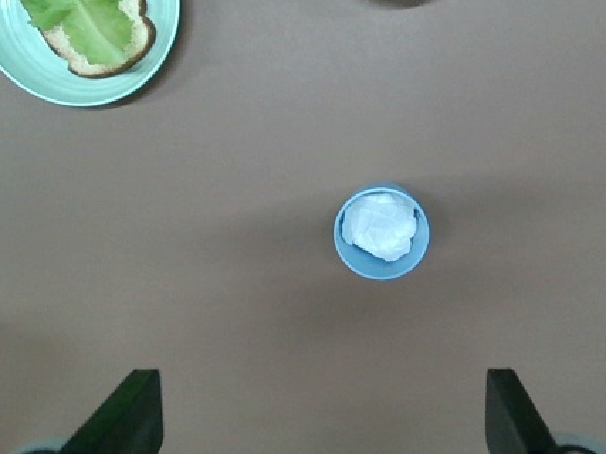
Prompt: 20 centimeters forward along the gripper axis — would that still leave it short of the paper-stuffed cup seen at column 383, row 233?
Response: yes

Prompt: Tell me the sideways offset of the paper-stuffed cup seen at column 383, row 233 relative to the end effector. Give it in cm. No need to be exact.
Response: 3 to the right

